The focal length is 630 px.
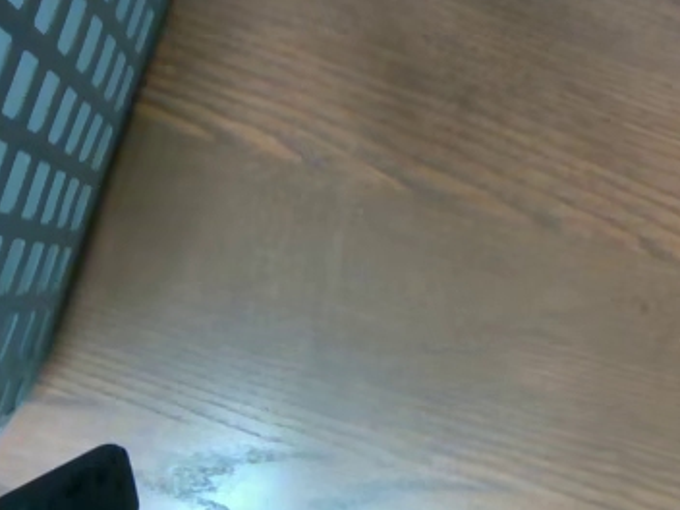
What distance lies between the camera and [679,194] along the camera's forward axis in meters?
0.43

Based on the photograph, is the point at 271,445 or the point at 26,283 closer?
the point at 26,283

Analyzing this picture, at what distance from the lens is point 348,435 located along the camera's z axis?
0.42m

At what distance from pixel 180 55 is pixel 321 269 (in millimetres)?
174

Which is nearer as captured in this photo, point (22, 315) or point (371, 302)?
point (22, 315)

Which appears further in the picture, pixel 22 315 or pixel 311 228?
pixel 311 228

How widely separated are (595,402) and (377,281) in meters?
0.17

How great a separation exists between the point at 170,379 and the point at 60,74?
206 millimetres

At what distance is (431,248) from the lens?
429mm

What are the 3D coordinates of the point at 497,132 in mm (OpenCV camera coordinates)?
(112, -87, 434)

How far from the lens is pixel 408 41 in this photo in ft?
1.45

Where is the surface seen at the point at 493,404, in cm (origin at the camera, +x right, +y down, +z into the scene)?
(10.5, 10.3, 41.9)

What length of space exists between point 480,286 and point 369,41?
0.19 meters

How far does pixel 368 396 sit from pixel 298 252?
0.353 feet

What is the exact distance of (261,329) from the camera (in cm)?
42.6

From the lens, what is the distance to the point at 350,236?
430 millimetres

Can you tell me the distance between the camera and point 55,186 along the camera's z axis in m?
0.33

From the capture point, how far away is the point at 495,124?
0.43m

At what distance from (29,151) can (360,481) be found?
275mm

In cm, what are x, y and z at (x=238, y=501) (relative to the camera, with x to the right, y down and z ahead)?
(-6.5, 16.0, 41.8)

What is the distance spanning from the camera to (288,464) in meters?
0.42
